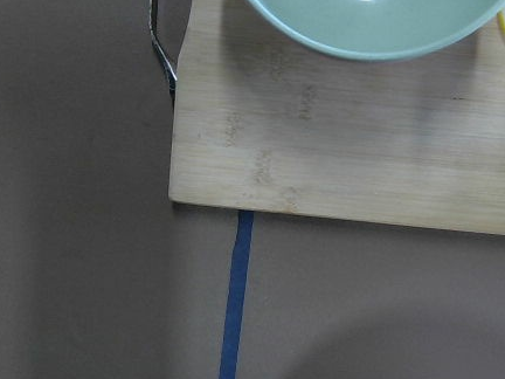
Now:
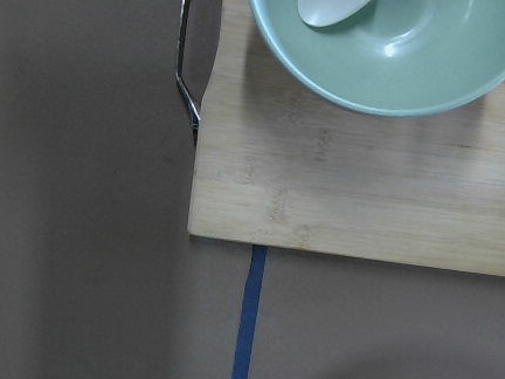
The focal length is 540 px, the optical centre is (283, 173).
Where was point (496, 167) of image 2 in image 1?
[491, 120]
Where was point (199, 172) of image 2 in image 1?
[178, 135]
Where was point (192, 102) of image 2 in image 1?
[168, 61]
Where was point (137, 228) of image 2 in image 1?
[117, 197]
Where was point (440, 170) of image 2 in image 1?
[432, 124]
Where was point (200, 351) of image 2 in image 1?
[188, 322]
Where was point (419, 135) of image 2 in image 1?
[408, 88]
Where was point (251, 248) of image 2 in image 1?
[237, 214]
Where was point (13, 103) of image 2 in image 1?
out of view
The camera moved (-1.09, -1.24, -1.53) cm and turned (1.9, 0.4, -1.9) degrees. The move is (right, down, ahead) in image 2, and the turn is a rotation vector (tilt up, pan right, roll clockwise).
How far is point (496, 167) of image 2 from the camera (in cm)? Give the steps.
In image 1: (491, 120)
Lens distortion: small
Without the rotation = (491, 120) rotated by (-1.9, -0.4, 1.9) degrees = (488, 145)
Shift in y = 145 - 167 = -22 px
Pixels from centre = 145 - 173 = -28 px
Depth = (focal length * move down - pixels from centre * move ahead) / shift = (540 * (-1.24) - (-28) * (-1.53)) / (-22) = (-669.6 - 42.84) / (-22) = -712.44 / (-22) = 32.4 cm
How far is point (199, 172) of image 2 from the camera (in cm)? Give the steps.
In image 1: (178, 135)
Lens distortion: small
Without the rotation = (178, 135) rotated by (-1.9, -0.4, 1.9) degrees = (175, 149)
Shift in x = 175 - 199 = -24 px
Pixels from centre = 175 - 283 = -108 px
Depth = (focal length * move right - pixels from centre * move ahead) / shift = (540 * (-1.09) - (-108) * (-1.53)) / (-24) = (-588.6 - 165.24) / (-24) = -753.84 / (-24) = 31.4 cm
